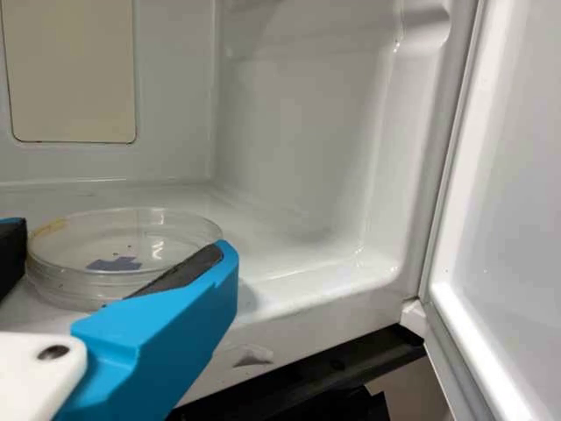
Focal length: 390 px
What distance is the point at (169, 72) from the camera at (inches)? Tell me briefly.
I'd say 13.0 inches.
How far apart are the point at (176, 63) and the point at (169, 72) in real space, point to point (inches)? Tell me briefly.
Best guess: 0.4 inches.
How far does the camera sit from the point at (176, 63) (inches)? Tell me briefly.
Approximately 13.0 inches.
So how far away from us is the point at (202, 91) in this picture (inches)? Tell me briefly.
Close to 13.8 inches.
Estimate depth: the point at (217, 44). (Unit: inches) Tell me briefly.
Approximately 13.5 inches.
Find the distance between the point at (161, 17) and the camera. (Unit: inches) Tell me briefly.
About 12.4 inches from the camera.
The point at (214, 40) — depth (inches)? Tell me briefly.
13.5 inches, roughly.
